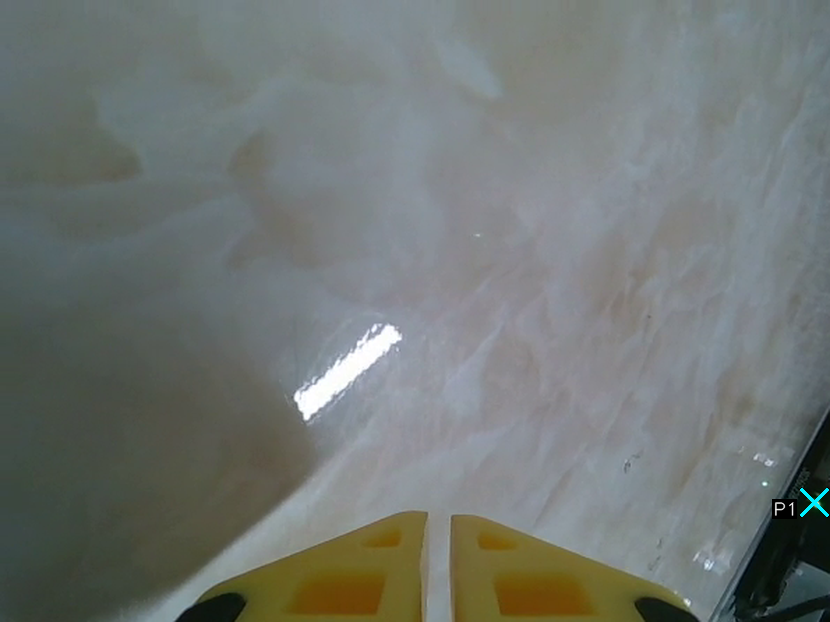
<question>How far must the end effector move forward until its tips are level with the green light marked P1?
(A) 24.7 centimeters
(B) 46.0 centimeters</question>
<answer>A</answer>
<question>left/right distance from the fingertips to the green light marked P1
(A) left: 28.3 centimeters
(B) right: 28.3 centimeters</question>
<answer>B</answer>
